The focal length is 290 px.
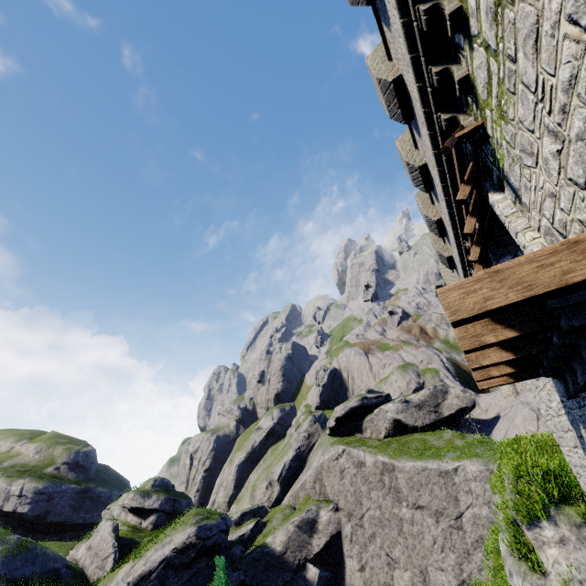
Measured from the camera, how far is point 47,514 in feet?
137

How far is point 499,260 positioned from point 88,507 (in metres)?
63.6

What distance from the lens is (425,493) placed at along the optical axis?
26812 mm

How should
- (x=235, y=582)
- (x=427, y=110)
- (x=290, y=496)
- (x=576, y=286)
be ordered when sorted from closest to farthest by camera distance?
1. (x=576, y=286)
2. (x=427, y=110)
3. (x=235, y=582)
4. (x=290, y=496)

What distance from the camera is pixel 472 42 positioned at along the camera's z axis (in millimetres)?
4277

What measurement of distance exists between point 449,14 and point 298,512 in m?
42.5

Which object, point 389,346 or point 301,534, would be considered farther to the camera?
point 389,346

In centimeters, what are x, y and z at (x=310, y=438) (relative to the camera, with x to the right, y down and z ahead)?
(309, 2515, 5078)

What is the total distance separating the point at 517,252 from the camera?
798cm

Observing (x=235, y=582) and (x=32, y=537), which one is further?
(x=32, y=537)

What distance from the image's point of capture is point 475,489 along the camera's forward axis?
24.2 m

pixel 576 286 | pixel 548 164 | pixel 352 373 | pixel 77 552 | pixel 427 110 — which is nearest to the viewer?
pixel 576 286

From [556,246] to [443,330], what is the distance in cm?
7831

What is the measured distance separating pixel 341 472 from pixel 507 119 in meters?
38.4

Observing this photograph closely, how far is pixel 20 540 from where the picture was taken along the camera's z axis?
2653 cm

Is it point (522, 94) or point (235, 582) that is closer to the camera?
point (522, 94)

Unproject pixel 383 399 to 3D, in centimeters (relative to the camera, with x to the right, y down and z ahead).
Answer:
(1273, 1505, 4134)

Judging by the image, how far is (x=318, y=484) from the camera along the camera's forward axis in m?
37.1

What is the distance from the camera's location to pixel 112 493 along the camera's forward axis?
4984 cm

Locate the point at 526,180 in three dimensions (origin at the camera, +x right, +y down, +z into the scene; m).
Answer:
(3.59, -1.72, 4.49)

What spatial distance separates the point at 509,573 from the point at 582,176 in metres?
17.6

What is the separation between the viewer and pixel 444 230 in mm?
12297

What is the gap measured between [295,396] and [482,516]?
58224mm
